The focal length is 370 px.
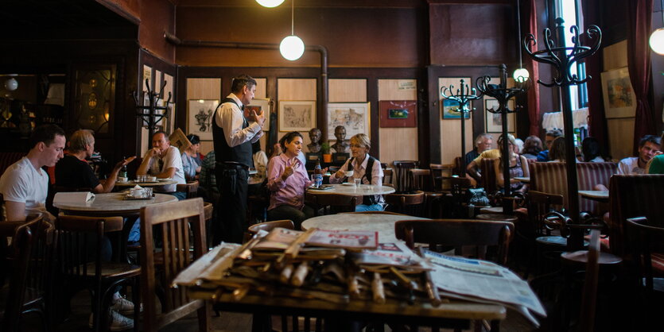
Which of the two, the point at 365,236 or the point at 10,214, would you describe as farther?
the point at 10,214

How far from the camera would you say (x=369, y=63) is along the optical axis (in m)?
8.23

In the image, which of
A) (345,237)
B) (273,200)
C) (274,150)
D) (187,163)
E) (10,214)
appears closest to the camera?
(345,237)

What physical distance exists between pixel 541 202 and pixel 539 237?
18.5 inches

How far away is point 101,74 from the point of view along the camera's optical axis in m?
6.36

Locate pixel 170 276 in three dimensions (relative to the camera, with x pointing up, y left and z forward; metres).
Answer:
(-0.44, 0.64, 1.48)

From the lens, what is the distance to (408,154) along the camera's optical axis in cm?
818

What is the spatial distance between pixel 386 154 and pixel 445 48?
8.65 ft

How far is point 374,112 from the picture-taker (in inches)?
319

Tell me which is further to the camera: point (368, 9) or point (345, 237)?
point (368, 9)

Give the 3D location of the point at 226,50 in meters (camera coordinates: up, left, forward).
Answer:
(2.53, 2.31, 8.11)

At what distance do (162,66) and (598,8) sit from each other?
307 inches

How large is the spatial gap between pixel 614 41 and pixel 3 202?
771 cm

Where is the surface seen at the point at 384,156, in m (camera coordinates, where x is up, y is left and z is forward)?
(0.22, -1.15, 8.15)

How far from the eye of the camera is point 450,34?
8039 millimetres

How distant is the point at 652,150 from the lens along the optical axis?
416 centimetres

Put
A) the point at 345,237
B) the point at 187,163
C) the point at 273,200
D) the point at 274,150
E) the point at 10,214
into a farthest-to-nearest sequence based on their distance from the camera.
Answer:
1. the point at 274,150
2. the point at 187,163
3. the point at 273,200
4. the point at 10,214
5. the point at 345,237

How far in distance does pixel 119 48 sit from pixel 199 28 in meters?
2.15

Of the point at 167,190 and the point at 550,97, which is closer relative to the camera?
the point at 167,190

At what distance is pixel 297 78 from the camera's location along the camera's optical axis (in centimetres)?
811

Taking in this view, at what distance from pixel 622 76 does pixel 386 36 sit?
4422 mm

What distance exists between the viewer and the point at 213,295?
33.9 inches

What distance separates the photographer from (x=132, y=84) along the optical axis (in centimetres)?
631
